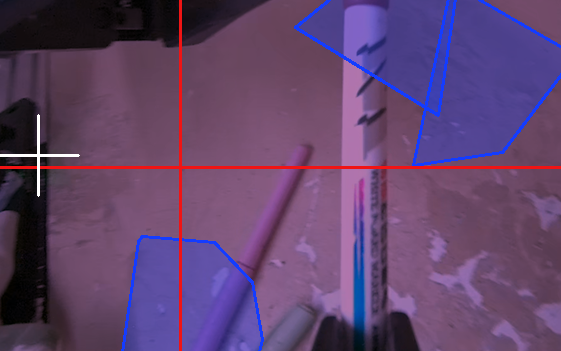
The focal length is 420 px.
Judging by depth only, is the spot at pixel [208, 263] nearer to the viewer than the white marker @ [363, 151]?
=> No.
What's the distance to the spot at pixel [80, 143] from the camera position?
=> Relative to the camera, the spot at pixel [80, 143] sits at a depth of 417 mm.
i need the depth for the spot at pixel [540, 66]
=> Relative to the camera, the spot at pixel [540, 66] sits at a depth of 237 mm.
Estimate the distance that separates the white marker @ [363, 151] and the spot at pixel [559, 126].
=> The 3D distance between the white marker @ [363, 151] and the spot at pixel [559, 126] comes to 193 mm.
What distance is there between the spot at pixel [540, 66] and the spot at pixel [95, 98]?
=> From the spot at pixel [540, 66] to the spot at pixel [95, 98] it is 393 mm.
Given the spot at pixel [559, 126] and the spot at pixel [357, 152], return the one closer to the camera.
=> Looking at the spot at pixel [559, 126] and the spot at pixel [357, 152], the camera sits closer to the spot at pixel [357, 152].
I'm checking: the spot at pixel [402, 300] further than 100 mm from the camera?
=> Yes.
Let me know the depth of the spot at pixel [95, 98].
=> In this image, the depth of the spot at pixel [95, 98] is roughly 439 mm.
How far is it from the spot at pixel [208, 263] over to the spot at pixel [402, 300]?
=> The spot at pixel [208, 263] and the spot at pixel [402, 300] sit about 130 mm from each other.
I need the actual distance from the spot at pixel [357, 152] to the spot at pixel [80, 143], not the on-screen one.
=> Taking depth into account, the spot at pixel [357, 152] and the spot at pixel [80, 143] are 379 mm apart.
